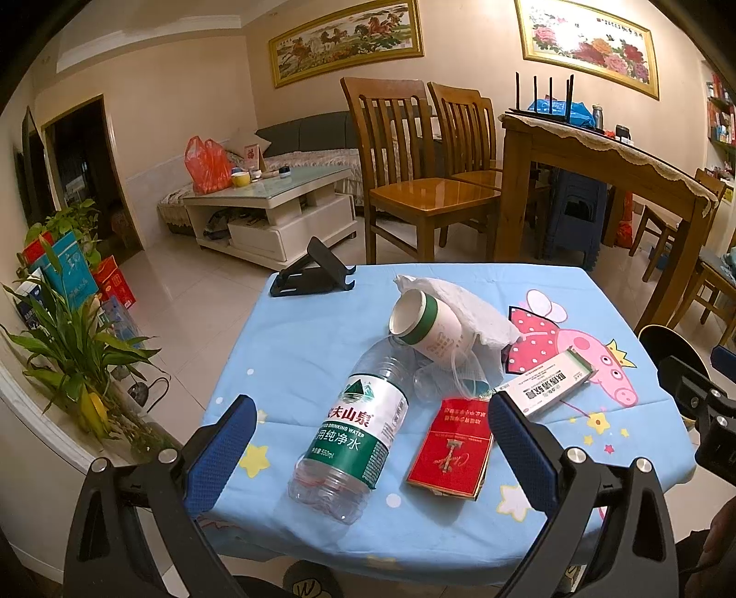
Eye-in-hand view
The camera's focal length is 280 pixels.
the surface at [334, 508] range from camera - 16.8 cm
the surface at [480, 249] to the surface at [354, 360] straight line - 136.3 cm
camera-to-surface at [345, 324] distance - 39.3 cm
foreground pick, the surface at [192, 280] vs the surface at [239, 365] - the surface at [239, 365]
